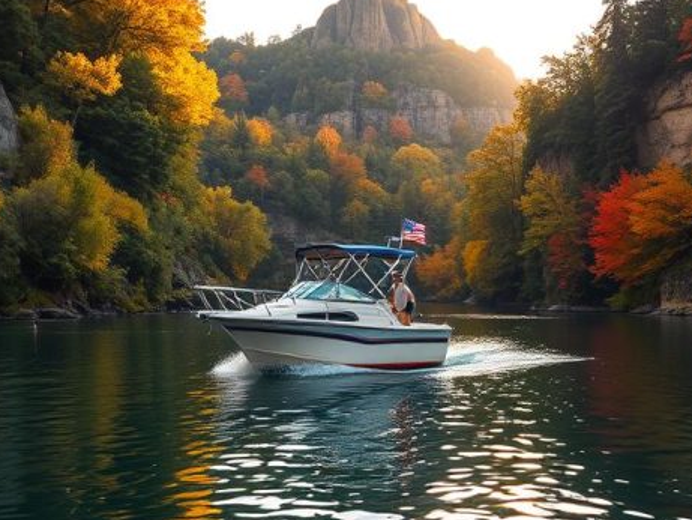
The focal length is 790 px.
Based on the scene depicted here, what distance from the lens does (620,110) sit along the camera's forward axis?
239 feet

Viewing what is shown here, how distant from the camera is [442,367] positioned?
892 inches

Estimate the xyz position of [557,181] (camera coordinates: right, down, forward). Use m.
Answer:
(20.09, -7.41, 77.23)

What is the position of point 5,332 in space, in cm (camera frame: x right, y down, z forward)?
(-1446, 310, 3279)

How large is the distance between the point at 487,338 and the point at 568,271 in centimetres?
4370

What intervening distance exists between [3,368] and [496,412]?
12487mm

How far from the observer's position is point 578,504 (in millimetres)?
8285

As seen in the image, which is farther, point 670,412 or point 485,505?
point 670,412

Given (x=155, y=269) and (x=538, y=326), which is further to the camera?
(x=155, y=269)

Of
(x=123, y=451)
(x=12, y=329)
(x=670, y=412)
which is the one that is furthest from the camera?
(x=12, y=329)

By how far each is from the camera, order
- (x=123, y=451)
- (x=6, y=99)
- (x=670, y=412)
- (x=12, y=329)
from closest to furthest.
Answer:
(x=123, y=451), (x=670, y=412), (x=12, y=329), (x=6, y=99)

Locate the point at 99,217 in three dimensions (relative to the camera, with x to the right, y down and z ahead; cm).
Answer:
(-1529, -261, 4854)

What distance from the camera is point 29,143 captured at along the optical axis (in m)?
51.9

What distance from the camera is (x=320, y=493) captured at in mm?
8607

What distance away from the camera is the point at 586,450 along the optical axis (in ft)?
36.4

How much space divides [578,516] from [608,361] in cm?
1651

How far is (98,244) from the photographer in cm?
4831

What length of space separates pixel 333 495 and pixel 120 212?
4915 cm

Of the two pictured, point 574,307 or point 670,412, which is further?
point 574,307

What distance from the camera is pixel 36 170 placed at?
168 ft

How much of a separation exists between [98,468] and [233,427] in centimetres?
327

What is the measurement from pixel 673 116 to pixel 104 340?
55299 millimetres

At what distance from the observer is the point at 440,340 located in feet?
72.3
